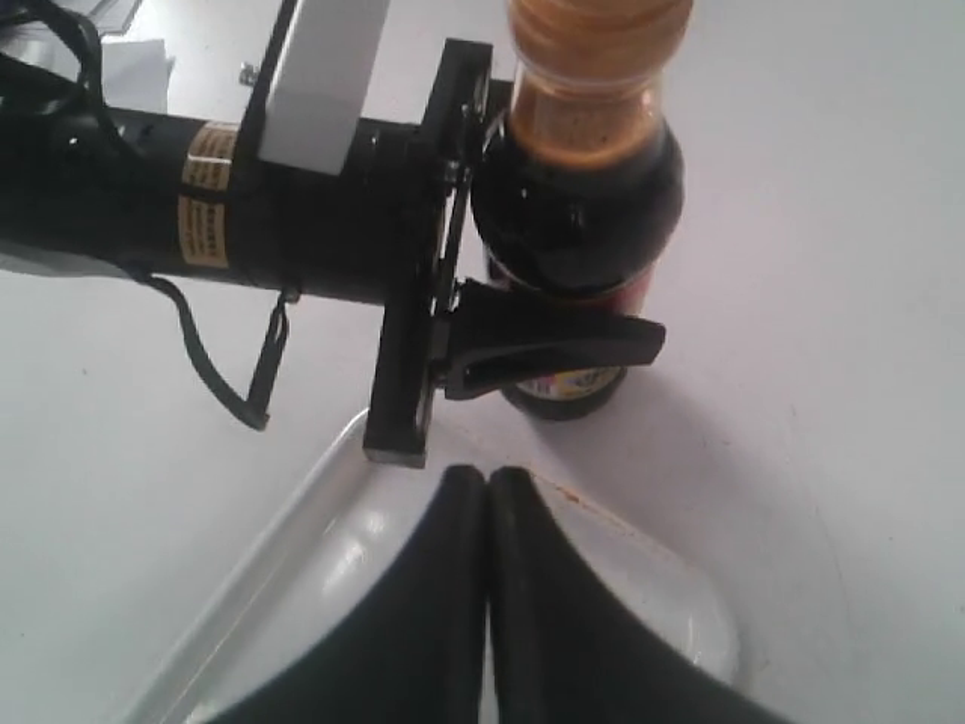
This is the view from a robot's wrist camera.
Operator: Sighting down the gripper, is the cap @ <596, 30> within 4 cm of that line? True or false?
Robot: False.
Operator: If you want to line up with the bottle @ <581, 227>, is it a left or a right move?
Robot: The bottle @ <581, 227>? right.
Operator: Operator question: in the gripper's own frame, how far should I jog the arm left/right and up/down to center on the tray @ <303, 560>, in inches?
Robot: Move 3.0 in to the left and 5.5 in down.
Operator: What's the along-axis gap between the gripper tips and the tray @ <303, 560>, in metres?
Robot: 0.176 m ahead.
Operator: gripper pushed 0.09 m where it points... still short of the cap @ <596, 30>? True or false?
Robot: False.
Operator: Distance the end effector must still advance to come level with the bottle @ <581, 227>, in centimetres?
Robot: The bottle @ <581, 227>: 10.4 cm.
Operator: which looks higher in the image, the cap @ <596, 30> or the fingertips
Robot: In the image, the cap @ <596, 30> appears higher than the fingertips.
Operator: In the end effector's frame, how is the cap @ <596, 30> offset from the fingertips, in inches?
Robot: The hand-frame displacement from the fingertips to the cap @ <596, 30> is 1.0 in to the right, 3.0 in up and 2.5 in forward.
